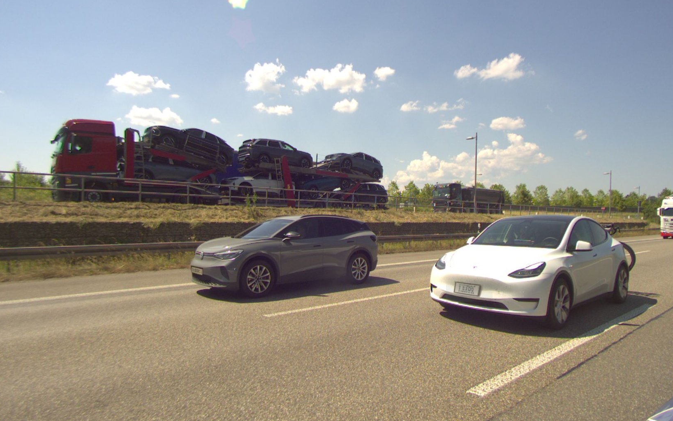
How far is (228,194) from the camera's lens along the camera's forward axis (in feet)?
77.2

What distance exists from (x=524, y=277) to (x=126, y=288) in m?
7.76

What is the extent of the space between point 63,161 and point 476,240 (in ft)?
55.2

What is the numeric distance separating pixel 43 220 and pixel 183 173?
7585 mm

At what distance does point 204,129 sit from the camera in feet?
69.4

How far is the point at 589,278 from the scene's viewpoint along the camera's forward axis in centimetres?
644

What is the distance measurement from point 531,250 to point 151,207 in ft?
47.4

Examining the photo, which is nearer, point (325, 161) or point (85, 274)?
point (85, 274)

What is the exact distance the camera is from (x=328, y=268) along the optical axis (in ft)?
29.6

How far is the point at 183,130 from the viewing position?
65.7ft

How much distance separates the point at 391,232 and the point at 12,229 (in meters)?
17.4

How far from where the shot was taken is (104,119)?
17841 millimetres

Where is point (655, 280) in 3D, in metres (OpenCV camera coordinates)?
(7.84, 1.67, 10.06)

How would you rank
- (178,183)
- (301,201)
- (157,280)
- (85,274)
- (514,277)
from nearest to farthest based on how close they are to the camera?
(514,277) → (157,280) → (85,274) → (178,183) → (301,201)

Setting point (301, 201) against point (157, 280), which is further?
point (301, 201)

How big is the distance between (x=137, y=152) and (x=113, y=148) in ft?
8.04

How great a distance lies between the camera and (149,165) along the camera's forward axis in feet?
63.0

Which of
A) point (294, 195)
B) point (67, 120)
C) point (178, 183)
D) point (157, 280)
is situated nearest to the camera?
point (157, 280)

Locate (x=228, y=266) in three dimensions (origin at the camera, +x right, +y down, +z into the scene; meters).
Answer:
(-2.12, 1.05, 7.98)

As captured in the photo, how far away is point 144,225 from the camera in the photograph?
15.1m

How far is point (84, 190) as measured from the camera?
17193 mm

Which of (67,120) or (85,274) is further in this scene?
(67,120)

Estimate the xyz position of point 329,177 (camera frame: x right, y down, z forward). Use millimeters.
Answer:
(-435, -2046, 26349)
